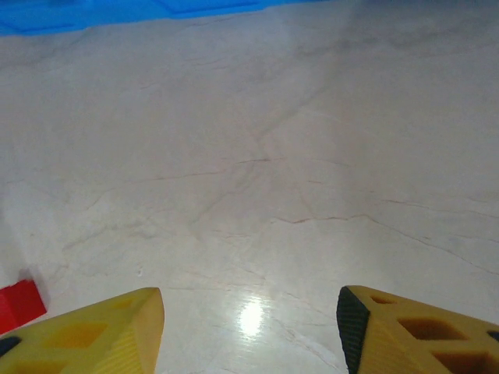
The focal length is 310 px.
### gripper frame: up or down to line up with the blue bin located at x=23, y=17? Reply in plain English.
You'd move up.

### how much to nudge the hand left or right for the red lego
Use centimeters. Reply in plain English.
From here, 23.3 cm left.

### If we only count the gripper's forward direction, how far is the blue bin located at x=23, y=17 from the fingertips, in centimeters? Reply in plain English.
About 20.6 cm, forward only.

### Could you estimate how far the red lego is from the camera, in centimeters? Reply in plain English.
I'd say 31.2 cm.

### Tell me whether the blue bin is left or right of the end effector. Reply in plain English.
For the blue bin, it's left.

